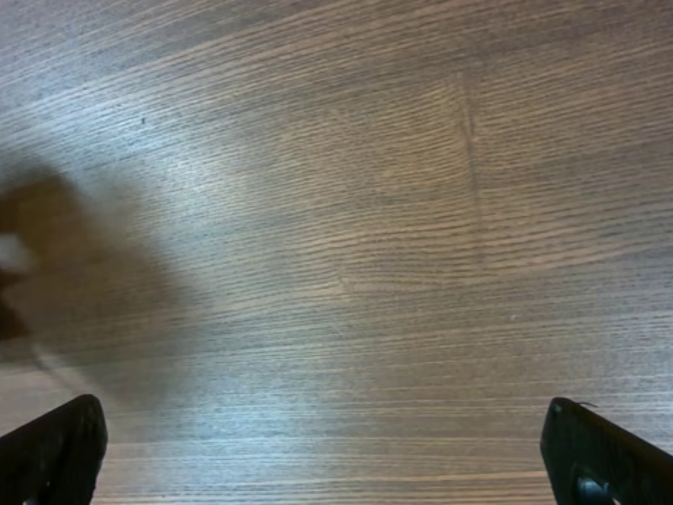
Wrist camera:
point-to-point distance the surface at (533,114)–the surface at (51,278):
30 cm
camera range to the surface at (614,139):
21 cm
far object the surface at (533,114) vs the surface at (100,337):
the surface at (100,337)
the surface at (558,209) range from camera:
22 cm
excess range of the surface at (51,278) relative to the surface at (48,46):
4 cm
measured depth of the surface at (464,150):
22 cm
